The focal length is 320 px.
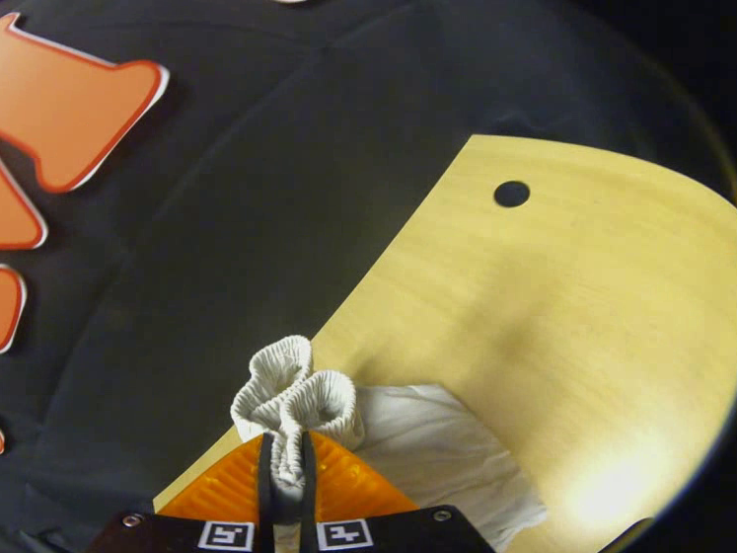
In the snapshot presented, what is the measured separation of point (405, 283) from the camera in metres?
0.293

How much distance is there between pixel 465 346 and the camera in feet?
0.727

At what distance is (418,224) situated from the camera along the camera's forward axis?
0.338 metres

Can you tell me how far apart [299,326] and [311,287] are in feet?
0.164

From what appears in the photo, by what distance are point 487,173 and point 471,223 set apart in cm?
9.5

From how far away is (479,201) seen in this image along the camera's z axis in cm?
30.8

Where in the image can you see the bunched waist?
(294,401)

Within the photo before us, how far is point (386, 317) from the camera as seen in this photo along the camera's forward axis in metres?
0.280

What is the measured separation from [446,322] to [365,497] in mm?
182

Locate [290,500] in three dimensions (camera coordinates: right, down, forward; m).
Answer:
(-0.019, 0.079, 0.074)

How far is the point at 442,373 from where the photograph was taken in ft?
0.711

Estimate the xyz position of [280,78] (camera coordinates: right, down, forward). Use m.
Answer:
(-0.078, -0.259, 0.285)

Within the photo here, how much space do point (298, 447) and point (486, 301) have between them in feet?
0.605

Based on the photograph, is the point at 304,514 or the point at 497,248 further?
the point at 497,248

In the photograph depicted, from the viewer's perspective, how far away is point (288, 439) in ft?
0.358

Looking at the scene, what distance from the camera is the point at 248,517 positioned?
0.190 ft

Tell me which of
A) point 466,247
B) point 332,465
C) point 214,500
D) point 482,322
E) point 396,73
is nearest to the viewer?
point 214,500
